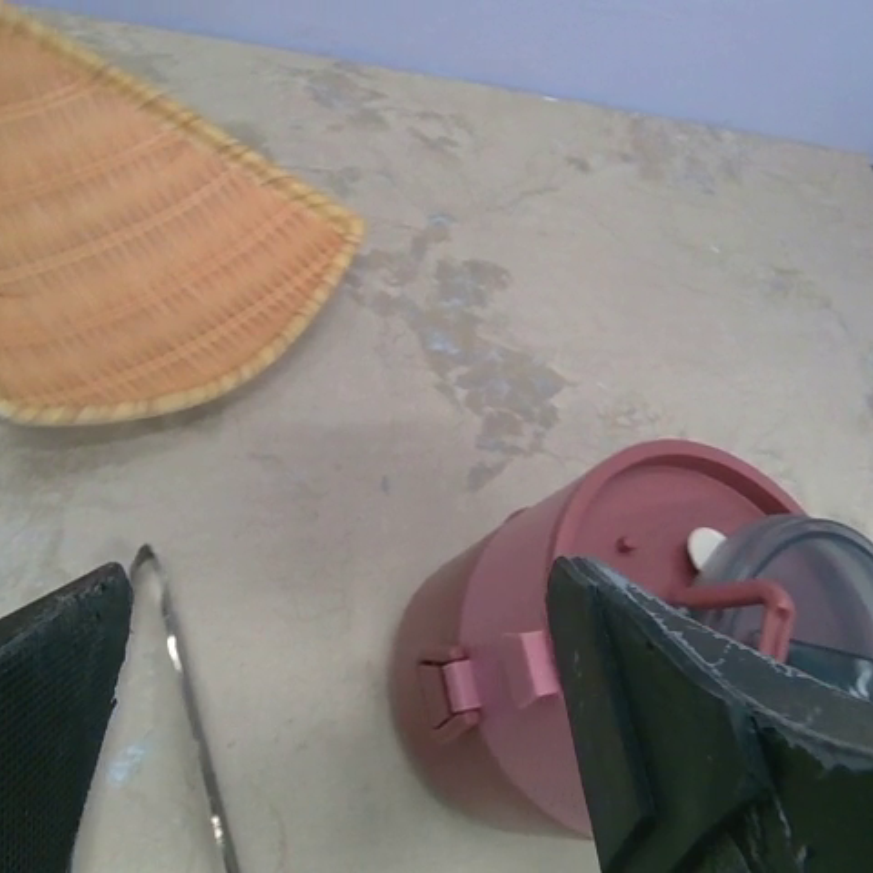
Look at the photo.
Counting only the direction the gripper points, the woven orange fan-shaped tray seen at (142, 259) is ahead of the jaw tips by 284 mm.
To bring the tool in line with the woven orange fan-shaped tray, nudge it left.
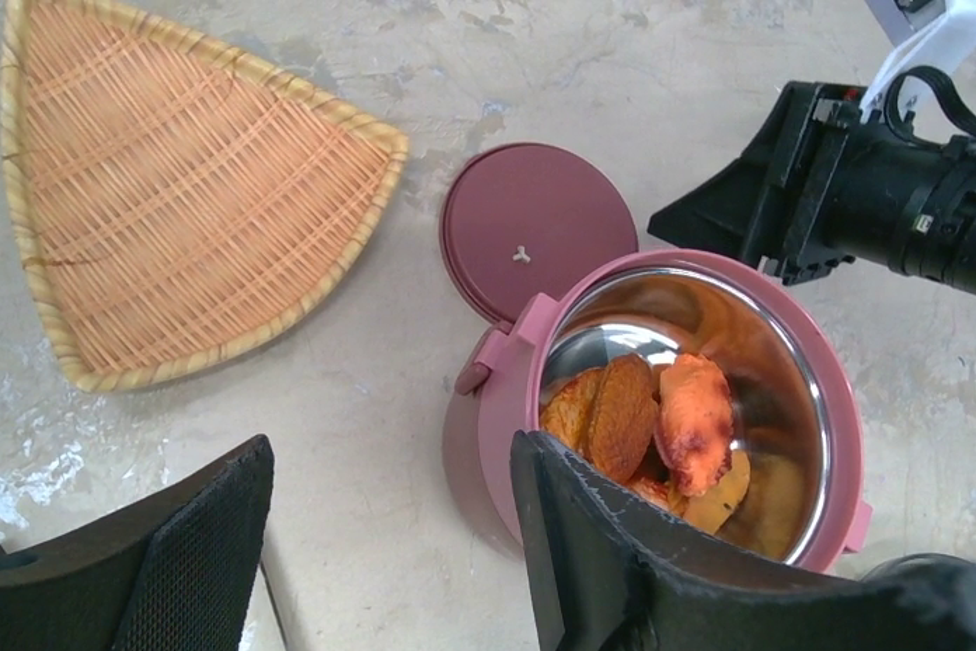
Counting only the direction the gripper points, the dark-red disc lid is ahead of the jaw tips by 251 mm.
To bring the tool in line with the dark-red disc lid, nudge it right.
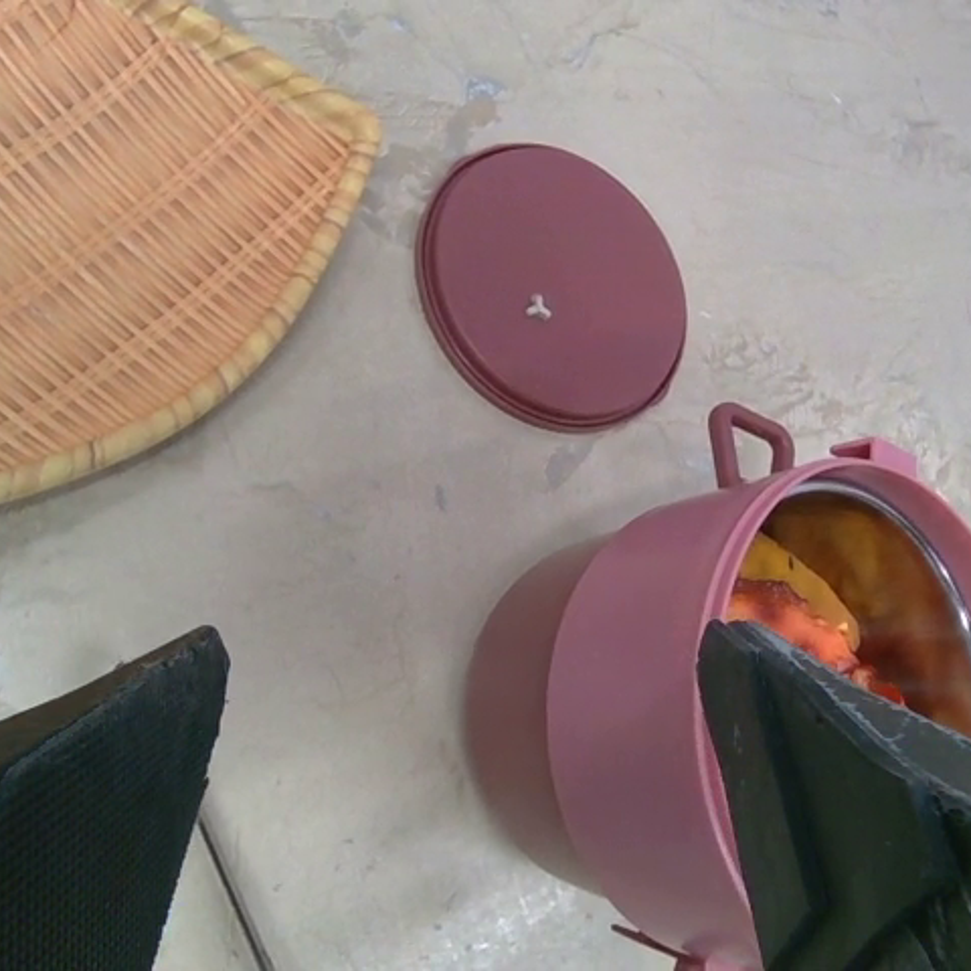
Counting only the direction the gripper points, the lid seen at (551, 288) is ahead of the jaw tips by 261 mm.
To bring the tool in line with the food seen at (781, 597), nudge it right.
